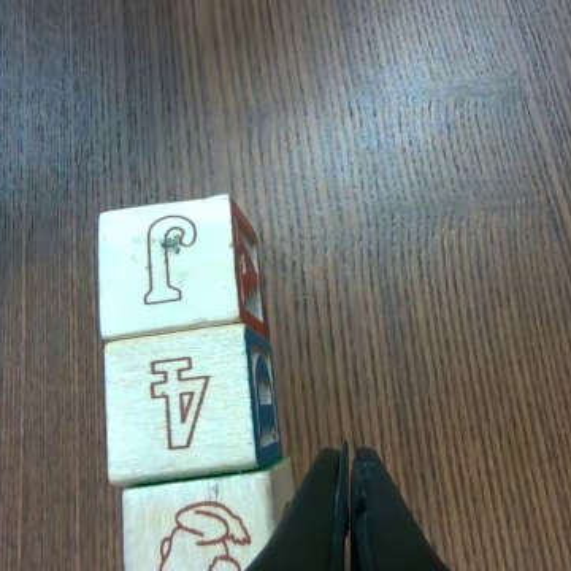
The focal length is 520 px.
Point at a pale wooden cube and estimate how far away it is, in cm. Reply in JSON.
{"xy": [180, 246], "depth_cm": 11.2}
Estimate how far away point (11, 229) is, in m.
0.147
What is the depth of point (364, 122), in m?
0.150
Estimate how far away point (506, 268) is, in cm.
13.8
